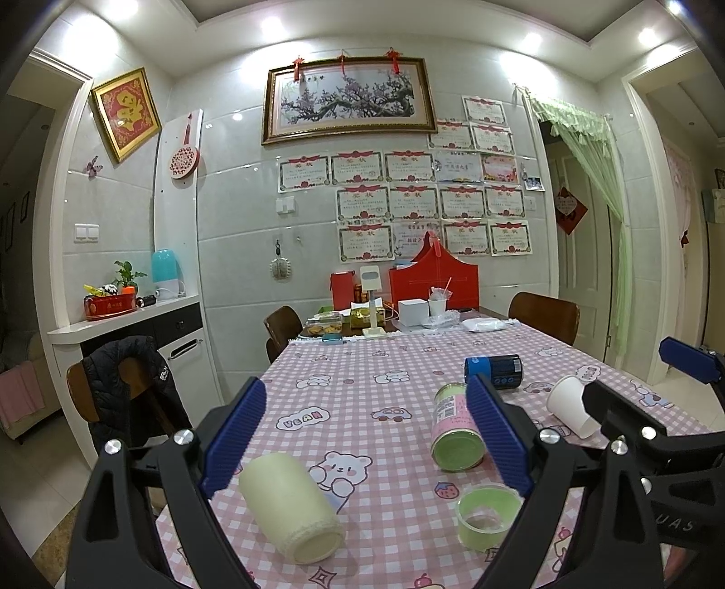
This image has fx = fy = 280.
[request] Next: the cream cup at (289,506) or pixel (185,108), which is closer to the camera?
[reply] cream cup at (289,506)
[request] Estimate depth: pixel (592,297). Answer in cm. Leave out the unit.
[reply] 178.1
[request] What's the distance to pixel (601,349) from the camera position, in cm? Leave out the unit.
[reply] 170.9
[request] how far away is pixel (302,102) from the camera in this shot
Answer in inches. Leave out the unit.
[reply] 49.3
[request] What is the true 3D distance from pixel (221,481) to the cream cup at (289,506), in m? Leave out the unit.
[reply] 0.165
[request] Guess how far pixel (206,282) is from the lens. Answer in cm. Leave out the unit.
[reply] 142.0
